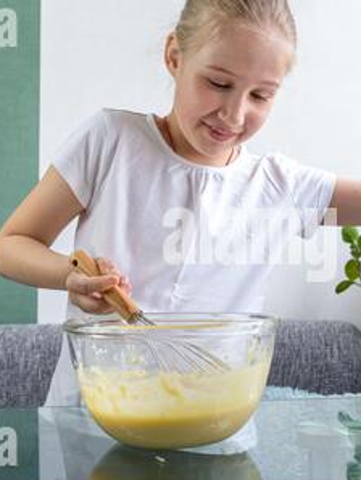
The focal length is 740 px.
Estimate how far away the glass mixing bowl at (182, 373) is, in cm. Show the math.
Endpoints: (70, 357), (272, 357)
True span ≈ 14.4 cm
Apparent span = 272 − 70 = 202 px
Distance = focal length × true span ÷ apparent span = 740 × 14.4 ÷ 202 = 52.8 cm
